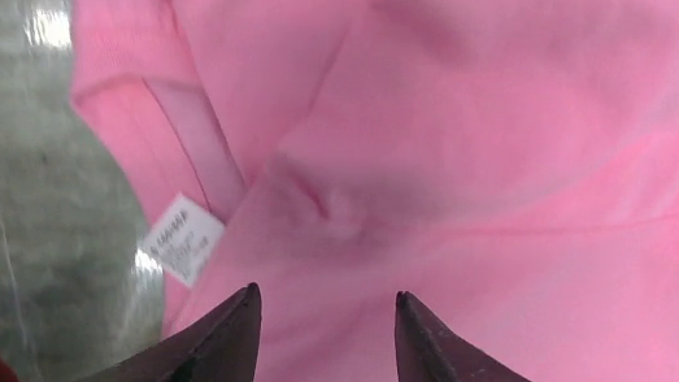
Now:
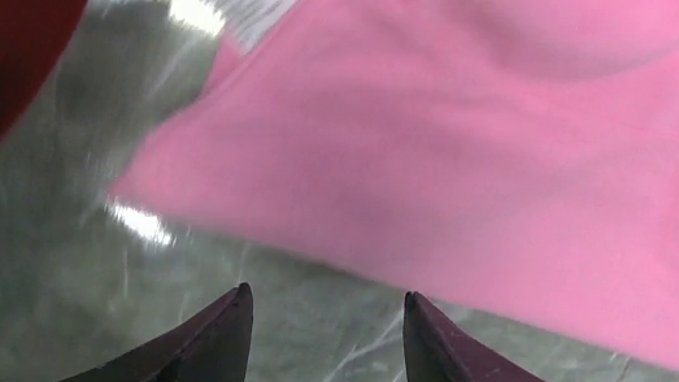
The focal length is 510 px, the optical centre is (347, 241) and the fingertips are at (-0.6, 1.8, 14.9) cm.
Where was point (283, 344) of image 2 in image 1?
out of view
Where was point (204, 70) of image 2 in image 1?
[160, 307]
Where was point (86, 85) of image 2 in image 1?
[60, 349]
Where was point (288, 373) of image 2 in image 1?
out of view
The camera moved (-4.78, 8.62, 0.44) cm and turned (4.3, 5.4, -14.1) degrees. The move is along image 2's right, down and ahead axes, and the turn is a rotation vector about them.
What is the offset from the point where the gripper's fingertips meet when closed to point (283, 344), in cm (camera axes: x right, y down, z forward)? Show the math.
Match in image 1: out of view, so can't triangulate
Depth ≈ 23.6 cm
Right of the camera = (x − centre x) × depth ÷ focal length = (283 − 347) × 23.6 ÷ 510 = -3.0 cm
Down from the camera = (y − centre y) × depth ÷ focal length = (344 − 241) × 23.6 ÷ 510 = 4.8 cm
From the fingertips = (right, down, depth) − fingertips = (-3.0, 4.8, 23.6) − (-0.6, 1.8, 14.9) = (-2.4, 3.0, 8.7) cm
Would the fingertips close on that exact spot? no
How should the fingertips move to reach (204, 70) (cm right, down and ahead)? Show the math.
Match in image 1: (160, 307)
Lens distortion: small
With the camera's turn undone = (160, 307) rotated by (-4.3, -5.4, 14.1) degrees = (86, 293)
Disparity in y = 293 − 70 = 223 px
Pixels from centre = 293 − 241 = 52 px
Depth = (focal length × move down − pixels from centre × move ahead) ÷ disparity = (510 × 8.62 − 52 × 0.44) ÷ 223 = (4396.2 − 22.88) ÷ 223 = 4373.32 ÷ 223 = 19.6 cm
Right of the camera = (x − centre x) × depth ÷ focal length = (204 − 347) × 19.6 ÷ 510 = -5.5 cm
Down from the camera = (y − centre y) × depth ÷ focal length = (70 − 241) × 19.6 ÷ 510 = -6.6 cm
From the fingertips = (right, down, depth) − fingertips = (-5.5, -6.6, 19.6) − (-0.6, 1.8, 14.9) = (-4.9, -8.4, 4.7) cm
Would the fingertips close on that exact spot? no
